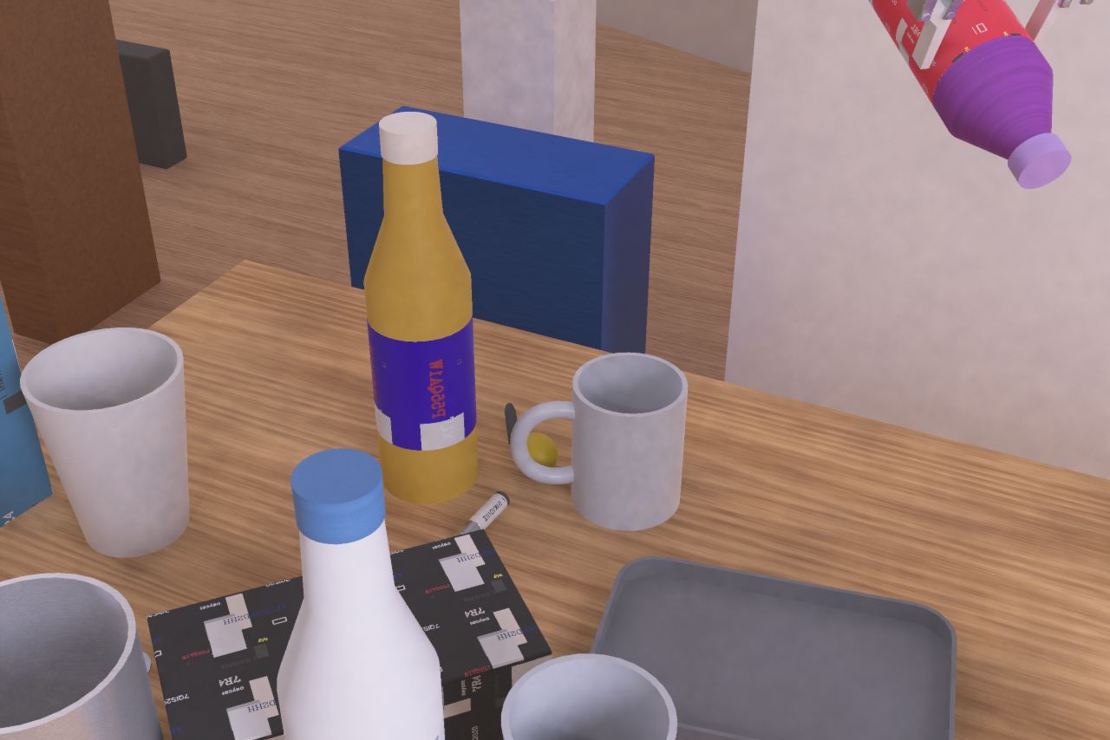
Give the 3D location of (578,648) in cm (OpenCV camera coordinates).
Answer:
(1.2, 14.6, 68.5)

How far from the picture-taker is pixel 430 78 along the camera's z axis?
397.6cm

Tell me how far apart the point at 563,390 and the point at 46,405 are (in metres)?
0.340

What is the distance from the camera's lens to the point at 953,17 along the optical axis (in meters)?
0.733

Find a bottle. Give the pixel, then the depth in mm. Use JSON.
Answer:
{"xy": [353, 617], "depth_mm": 448}

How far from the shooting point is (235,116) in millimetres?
3723

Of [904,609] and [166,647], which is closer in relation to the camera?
[166,647]

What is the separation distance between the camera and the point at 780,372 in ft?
7.263

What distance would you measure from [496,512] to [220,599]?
191 mm

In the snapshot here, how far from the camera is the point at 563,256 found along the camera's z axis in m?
2.004

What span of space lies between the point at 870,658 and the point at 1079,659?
11.0 centimetres

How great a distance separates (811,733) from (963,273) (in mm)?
1469

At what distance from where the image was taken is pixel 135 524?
729 millimetres

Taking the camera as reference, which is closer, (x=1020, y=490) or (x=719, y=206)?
(x=1020, y=490)

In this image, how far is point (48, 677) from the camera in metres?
0.596

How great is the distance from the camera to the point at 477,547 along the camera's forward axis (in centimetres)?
65.7

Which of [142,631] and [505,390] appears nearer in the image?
[142,631]

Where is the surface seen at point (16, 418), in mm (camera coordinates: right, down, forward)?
(-308, 28, 750)
